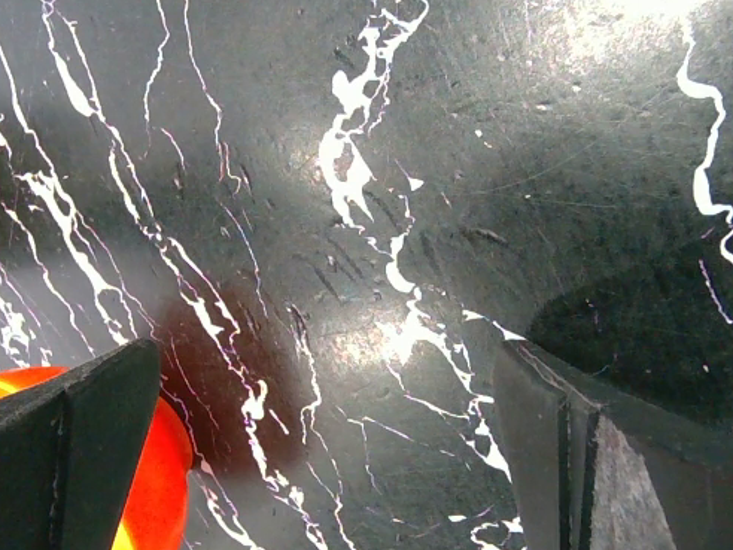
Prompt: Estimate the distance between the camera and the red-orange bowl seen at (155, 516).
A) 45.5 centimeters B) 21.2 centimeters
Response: B

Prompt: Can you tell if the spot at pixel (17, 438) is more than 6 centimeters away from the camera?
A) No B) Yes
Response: B

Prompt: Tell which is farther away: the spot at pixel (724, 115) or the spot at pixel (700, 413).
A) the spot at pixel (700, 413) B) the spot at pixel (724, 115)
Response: A

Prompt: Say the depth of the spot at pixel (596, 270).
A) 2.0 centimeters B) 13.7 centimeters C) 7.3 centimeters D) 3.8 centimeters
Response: B

